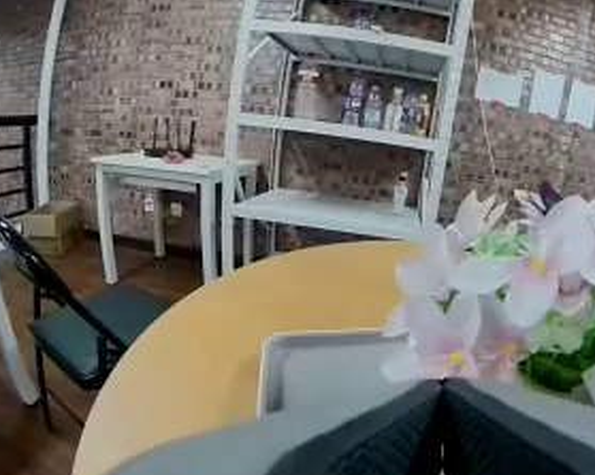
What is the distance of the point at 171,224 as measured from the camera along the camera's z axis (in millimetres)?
2567

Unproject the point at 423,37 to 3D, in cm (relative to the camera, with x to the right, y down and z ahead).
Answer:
(66.4, -123.8, 167.1)

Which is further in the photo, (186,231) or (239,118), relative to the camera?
(186,231)

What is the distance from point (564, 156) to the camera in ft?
5.12

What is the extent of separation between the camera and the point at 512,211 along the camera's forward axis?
179.2 cm

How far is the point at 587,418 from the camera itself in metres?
0.05

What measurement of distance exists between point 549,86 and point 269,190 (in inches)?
74.98

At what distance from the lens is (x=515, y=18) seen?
1453mm

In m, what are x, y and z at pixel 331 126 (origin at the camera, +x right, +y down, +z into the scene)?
(0.127, -0.479, 1.384)

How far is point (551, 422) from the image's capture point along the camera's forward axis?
57mm

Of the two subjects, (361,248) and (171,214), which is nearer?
(361,248)

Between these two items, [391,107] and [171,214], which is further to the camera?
[171,214]

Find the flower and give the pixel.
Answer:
(551,277)

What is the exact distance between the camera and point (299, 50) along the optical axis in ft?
5.92

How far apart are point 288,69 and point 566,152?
1893 millimetres

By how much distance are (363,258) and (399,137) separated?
0.89 meters

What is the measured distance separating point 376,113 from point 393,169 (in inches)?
24.40

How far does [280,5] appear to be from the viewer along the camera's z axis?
191.0 centimetres
